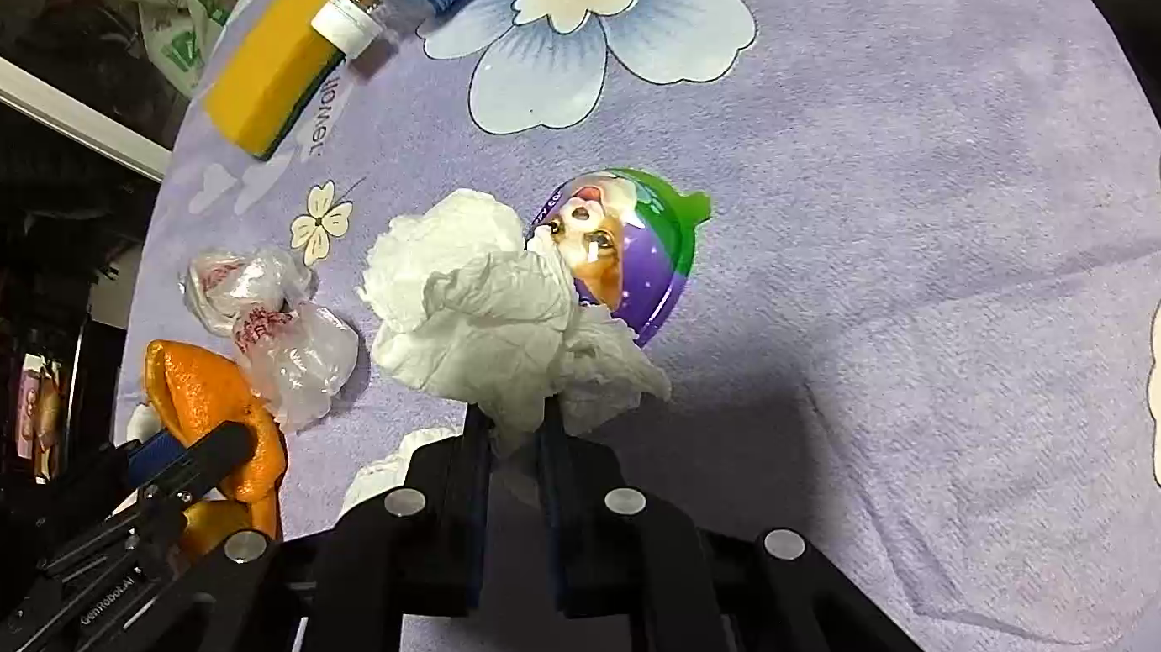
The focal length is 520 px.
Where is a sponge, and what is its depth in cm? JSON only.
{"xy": [274, 72], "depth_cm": 23.8}
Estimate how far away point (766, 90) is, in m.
0.145
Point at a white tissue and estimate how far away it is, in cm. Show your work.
Pixel: (488, 327)
Edges: (429, 392), (571, 274)
Size in the image = sqrt((571 - 429)**2 + (392 - 274)**2) = 185 px
True size ~ 3.8 cm
Distance = focal length * true size / size in the image = 520 * 3.8 / 185 = 10.7 cm
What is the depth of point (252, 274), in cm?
19.5
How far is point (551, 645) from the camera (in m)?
0.124
